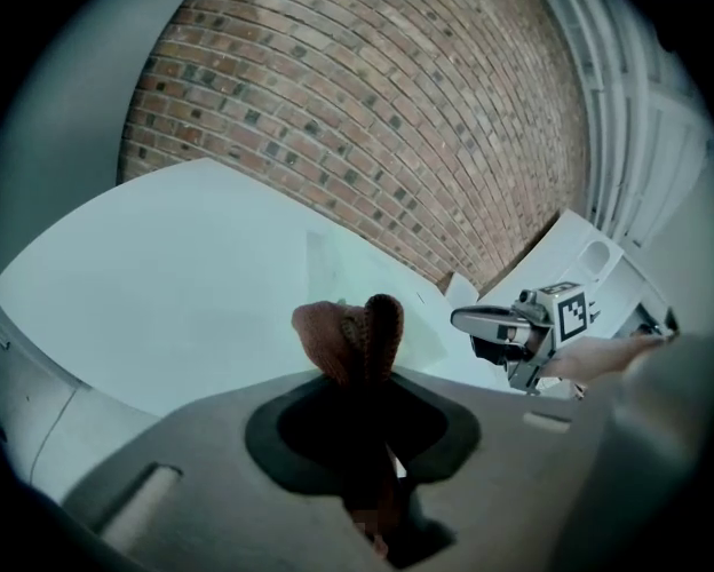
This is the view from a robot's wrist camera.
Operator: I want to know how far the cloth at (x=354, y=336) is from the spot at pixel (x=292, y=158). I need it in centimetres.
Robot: 59.2
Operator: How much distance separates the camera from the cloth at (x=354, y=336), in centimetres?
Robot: 9.4
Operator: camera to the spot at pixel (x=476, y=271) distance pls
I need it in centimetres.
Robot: 106.1
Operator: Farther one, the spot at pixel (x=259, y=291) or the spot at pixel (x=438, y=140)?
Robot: spot at pixel (x=438, y=140)
